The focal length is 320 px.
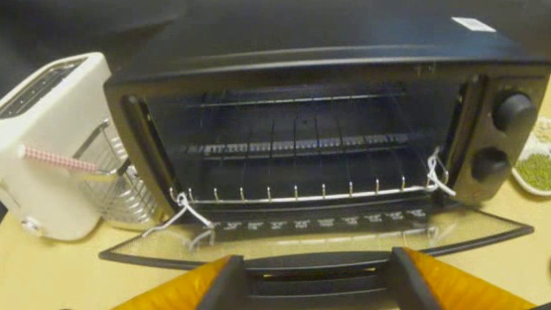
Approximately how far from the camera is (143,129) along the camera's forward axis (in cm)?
22.8

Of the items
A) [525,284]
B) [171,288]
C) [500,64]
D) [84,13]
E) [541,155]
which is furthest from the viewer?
[84,13]

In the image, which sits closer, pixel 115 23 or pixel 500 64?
pixel 500 64

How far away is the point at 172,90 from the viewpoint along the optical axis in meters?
0.195

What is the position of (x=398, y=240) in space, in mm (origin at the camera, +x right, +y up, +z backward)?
(116, -97, -281)

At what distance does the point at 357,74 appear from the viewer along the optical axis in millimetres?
180

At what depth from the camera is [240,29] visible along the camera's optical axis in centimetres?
25.0

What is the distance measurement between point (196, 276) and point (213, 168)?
0.228 m

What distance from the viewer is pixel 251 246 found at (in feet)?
0.987

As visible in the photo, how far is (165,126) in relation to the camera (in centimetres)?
25.6

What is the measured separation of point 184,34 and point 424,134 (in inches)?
10.11

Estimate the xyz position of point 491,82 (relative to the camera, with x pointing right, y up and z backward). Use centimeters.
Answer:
(15.1, 5.3, -18.0)

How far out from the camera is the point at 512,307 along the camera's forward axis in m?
0.074

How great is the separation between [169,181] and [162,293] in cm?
17.3

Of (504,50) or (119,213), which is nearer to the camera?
(504,50)

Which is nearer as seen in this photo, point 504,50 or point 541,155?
point 504,50

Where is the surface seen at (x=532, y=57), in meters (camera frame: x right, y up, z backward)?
(0.186, 0.075, -0.164)

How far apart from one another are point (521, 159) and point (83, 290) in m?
0.543

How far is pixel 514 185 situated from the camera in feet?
0.989

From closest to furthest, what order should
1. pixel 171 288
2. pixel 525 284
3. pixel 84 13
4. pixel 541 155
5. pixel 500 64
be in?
pixel 171 288 < pixel 500 64 < pixel 525 284 < pixel 541 155 < pixel 84 13

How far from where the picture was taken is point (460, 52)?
0.578 ft

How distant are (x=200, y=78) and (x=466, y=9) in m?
0.489

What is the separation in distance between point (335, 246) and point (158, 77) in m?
0.223
